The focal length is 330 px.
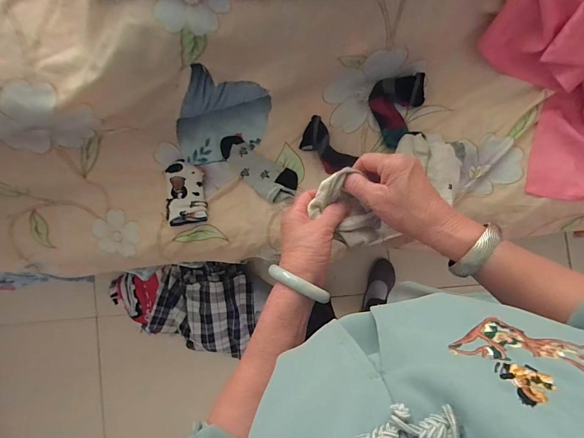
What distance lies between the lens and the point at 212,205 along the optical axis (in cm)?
72.0

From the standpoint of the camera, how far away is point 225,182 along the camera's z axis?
729mm

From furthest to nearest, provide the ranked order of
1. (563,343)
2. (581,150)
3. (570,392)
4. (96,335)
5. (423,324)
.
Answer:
(96,335)
(581,150)
(423,324)
(563,343)
(570,392)

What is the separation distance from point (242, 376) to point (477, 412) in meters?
0.22

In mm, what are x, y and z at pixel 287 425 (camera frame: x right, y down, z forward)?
(-3, 130, 208)

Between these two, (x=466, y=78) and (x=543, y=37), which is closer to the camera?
(x=543, y=37)

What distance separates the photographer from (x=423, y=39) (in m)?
0.60

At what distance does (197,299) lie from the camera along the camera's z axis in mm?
1108

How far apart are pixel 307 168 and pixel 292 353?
1.581ft

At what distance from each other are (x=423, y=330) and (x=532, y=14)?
617 millimetres

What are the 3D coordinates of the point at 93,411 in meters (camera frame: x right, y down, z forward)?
(-0.828, 0.805, 1.380)

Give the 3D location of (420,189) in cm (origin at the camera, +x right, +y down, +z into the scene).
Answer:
(12.6, -2.9, 32.5)

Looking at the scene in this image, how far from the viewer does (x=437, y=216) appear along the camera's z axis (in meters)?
0.32

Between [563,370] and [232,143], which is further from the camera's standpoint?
[232,143]

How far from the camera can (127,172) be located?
28.19 inches

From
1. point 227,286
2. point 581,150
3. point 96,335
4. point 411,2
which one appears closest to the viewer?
point 411,2

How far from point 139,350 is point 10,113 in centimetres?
109.1

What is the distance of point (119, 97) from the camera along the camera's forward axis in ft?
1.91

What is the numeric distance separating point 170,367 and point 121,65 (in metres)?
1.25

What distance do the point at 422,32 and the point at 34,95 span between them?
2.204ft

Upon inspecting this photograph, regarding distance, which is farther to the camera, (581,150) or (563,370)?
(581,150)

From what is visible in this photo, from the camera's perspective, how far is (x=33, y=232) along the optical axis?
0.76 meters

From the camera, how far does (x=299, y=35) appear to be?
0.56 metres
